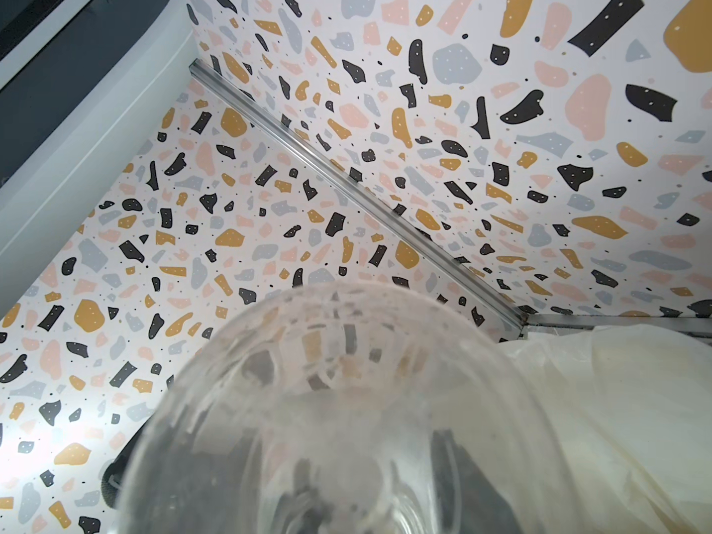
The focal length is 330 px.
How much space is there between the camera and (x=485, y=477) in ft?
0.319

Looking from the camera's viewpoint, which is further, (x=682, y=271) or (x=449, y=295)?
(x=449, y=295)

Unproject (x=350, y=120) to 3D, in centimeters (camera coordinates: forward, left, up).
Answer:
(60.5, 1.1, 25.0)

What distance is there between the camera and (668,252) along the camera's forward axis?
0.438m

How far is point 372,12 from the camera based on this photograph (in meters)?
0.405

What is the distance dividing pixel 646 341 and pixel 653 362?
0.053ft

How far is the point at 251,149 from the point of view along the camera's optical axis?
0.771 meters

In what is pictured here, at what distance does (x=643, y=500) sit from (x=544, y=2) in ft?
1.335

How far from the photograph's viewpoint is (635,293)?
21.19 inches

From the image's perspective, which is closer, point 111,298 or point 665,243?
point 665,243

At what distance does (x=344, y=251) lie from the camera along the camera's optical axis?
79.5cm

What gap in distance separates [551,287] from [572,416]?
0.459 meters

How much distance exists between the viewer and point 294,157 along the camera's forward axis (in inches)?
30.98

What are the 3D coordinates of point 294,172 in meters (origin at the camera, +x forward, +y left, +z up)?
(0.786, 0.148, 0.210)

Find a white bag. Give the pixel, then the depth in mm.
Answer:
[652,429], 225 mm

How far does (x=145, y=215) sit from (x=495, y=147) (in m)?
0.712

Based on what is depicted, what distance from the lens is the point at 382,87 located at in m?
0.495

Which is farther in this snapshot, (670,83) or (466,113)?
(466,113)
